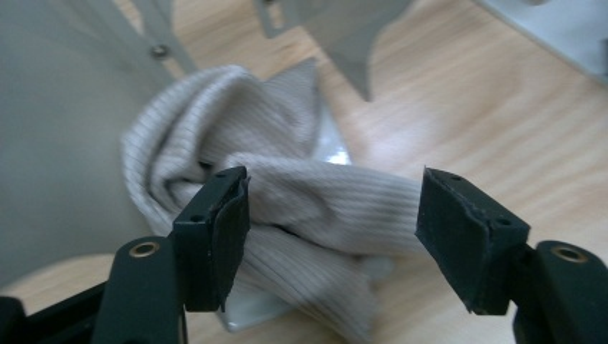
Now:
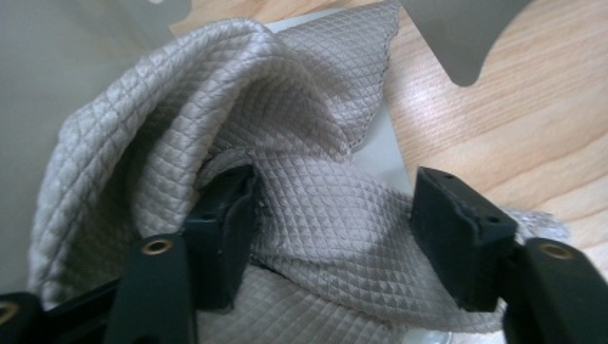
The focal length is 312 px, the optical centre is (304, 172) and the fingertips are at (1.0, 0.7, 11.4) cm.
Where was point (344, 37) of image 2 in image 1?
[287, 89]
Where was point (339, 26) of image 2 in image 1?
[281, 82]
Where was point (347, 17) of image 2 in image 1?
[284, 76]
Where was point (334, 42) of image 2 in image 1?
[282, 93]
